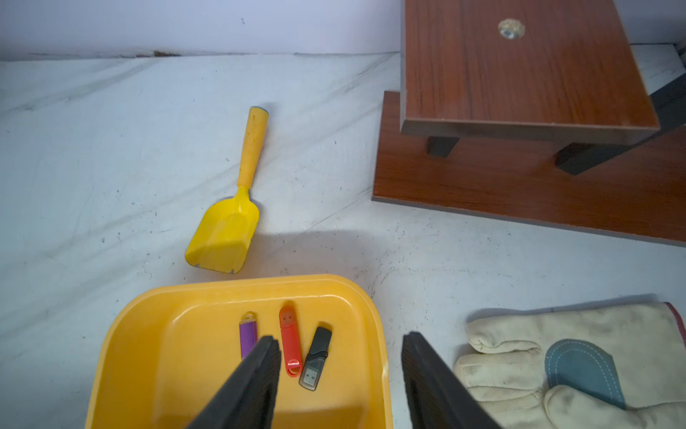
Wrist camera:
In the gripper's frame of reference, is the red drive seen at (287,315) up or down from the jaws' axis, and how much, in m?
Down: 0.13 m.
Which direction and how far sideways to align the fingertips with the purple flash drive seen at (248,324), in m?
Left: 0.10 m.
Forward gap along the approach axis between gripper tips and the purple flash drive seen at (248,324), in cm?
12 cm.
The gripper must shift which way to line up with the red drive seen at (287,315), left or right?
Left.
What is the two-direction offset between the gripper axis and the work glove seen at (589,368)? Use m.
Right: 0.25 m and down: 0.16 m.
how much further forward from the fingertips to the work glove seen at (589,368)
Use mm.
91 mm.
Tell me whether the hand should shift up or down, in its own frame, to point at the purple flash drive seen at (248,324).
Down.
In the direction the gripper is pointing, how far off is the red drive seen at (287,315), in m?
0.13 m.
